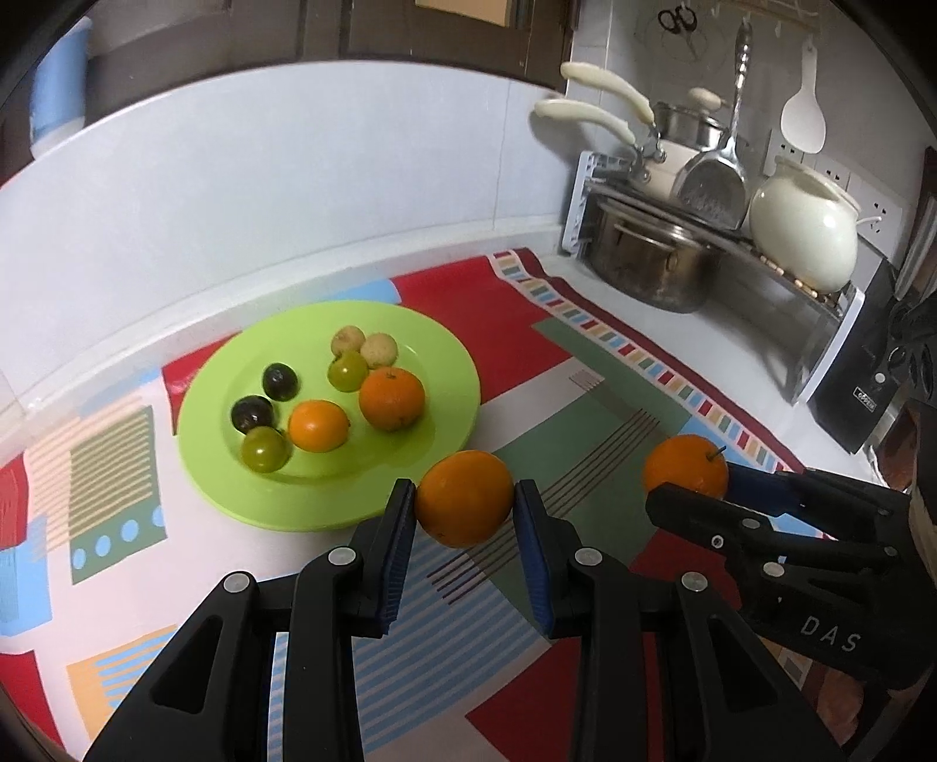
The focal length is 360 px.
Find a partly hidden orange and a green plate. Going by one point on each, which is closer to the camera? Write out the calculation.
Partly hidden orange: at (467, 493), depth ≈ 11.1 cm
Green plate: at (339, 487), depth ≈ 18.6 cm
Comparison: 11.1 < 18.6
Answer: partly hidden orange
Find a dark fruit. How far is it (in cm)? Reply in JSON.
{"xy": [281, 384], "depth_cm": 22.6}
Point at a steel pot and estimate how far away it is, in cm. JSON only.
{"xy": [649, 258], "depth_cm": 37.5}
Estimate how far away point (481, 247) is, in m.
0.405
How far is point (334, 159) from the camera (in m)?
0.251
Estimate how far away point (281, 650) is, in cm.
12.6
